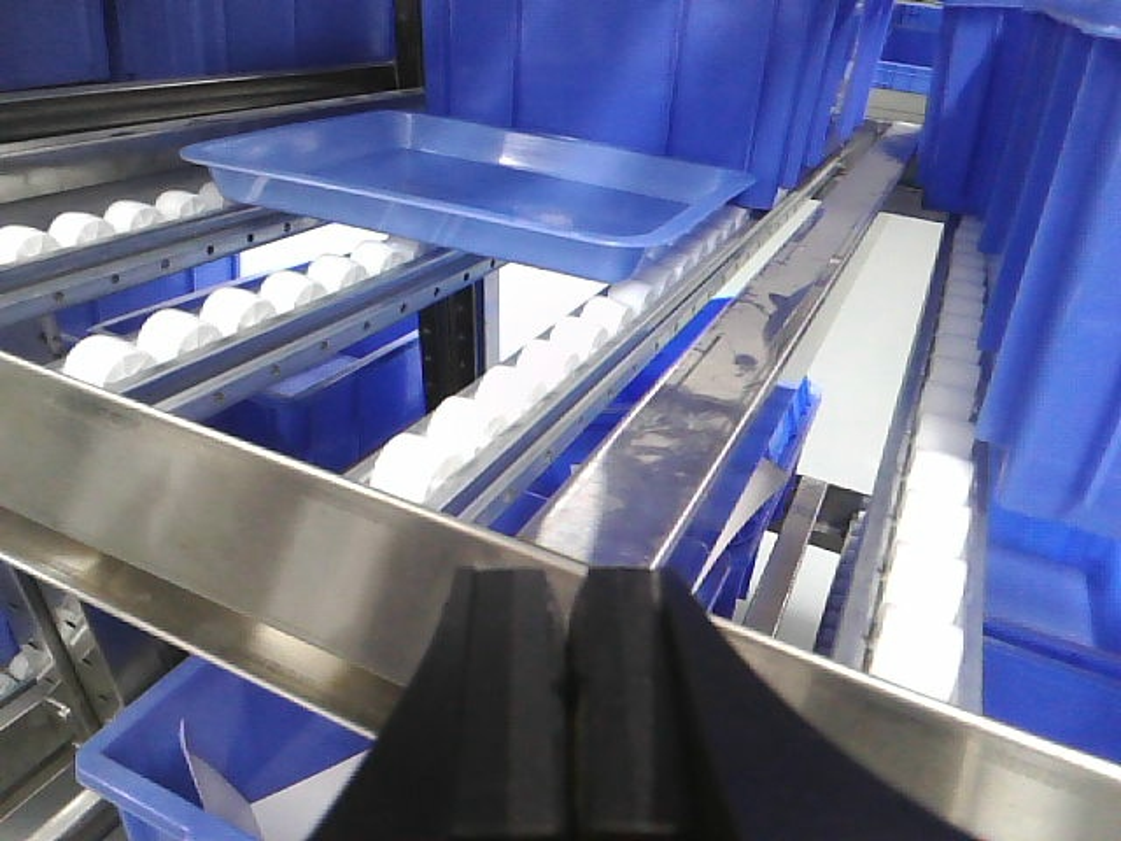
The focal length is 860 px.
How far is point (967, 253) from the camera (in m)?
0.61
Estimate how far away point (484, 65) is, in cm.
70.2
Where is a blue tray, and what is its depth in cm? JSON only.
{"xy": [463, 184], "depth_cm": 65.6}
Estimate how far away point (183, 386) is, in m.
0.39
